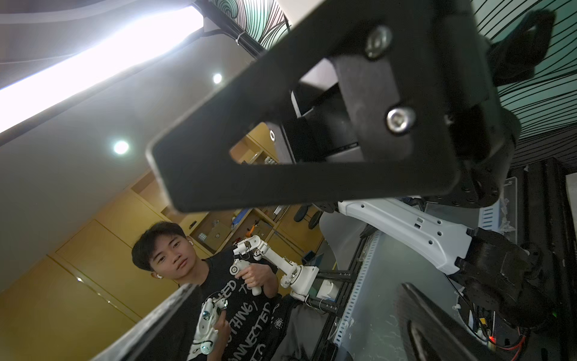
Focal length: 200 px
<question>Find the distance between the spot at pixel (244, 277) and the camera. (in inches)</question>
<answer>The camera is 35.4 in from the spot at pixel (244, 277).</answer>
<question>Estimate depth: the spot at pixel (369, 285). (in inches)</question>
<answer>Maybe 25.8 in.</answer>
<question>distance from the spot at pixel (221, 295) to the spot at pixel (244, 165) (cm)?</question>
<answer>Estimated: 103.1 cm.</answer>
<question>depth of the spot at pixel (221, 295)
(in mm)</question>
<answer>It's about 913 mm away.</answer>
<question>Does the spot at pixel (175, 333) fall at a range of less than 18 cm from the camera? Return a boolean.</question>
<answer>True</answer>
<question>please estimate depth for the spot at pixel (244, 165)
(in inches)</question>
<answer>2.4 in from the camera.</answer>
